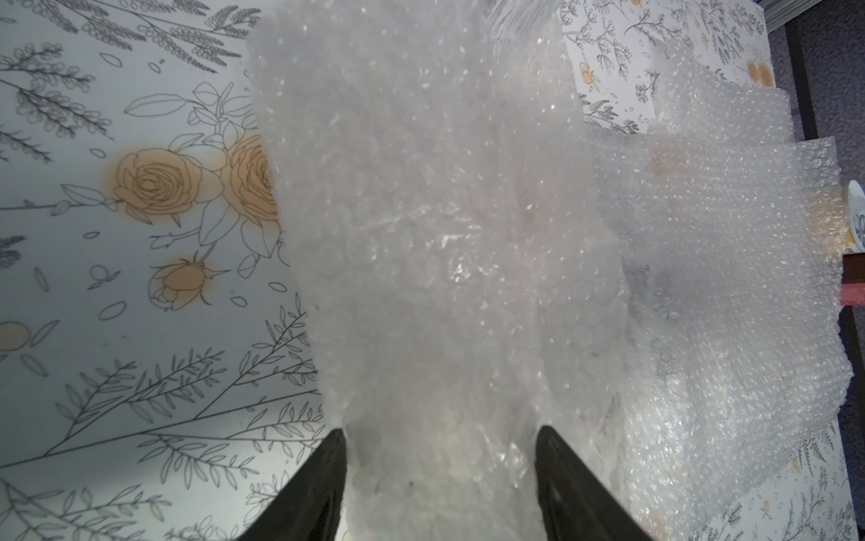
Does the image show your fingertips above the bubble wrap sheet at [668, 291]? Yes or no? no
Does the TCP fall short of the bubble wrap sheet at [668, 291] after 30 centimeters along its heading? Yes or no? no
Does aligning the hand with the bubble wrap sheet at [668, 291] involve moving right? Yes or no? yes
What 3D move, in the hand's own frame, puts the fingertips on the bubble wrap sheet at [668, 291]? right by 19.2 centimeters / down by 4.1 centimeters / forward by 15.4 centimeters
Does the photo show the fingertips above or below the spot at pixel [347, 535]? above
